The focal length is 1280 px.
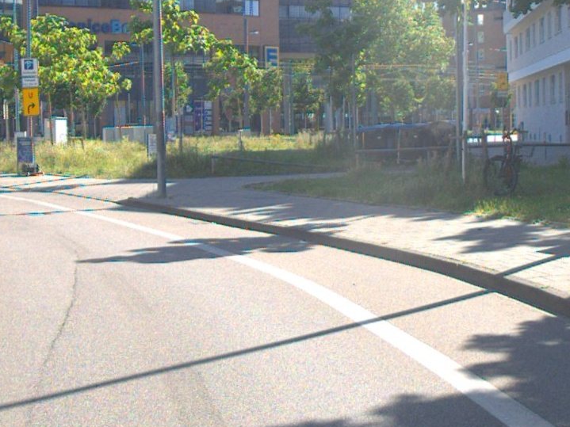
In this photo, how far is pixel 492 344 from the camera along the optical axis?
9.34 m

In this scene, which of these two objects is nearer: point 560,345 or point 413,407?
point 413,407

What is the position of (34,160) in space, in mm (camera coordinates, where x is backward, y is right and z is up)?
(-44094, -8710, 1737)

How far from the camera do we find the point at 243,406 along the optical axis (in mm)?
7308

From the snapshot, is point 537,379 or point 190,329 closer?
point 537,379

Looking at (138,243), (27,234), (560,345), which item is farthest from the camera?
(27,234)

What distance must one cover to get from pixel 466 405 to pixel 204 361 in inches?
78.7

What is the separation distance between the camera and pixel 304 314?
10.8 m

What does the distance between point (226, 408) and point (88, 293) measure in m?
5.19

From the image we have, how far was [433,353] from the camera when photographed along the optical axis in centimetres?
889

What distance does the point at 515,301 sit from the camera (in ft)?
37.5

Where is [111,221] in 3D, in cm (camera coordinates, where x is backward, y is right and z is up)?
(-2229, -304, -14)

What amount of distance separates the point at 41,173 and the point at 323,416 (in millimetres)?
37145

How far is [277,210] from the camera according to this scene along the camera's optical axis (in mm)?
22862

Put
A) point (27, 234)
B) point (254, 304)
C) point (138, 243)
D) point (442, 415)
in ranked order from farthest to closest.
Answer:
point (27, 234)
point (138, 243)
point (254, 304)
point (442, 415)

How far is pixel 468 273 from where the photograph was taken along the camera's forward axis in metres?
13.3

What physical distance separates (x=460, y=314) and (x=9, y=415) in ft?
15.5

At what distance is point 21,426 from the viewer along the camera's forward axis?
270 inches

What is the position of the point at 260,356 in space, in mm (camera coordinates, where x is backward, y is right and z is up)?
(-8801, -173, -929)

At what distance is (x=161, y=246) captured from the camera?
17.3 m

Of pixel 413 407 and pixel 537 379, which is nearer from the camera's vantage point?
pixel 413 407

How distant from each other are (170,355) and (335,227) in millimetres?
9994

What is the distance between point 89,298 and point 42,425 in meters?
5.03
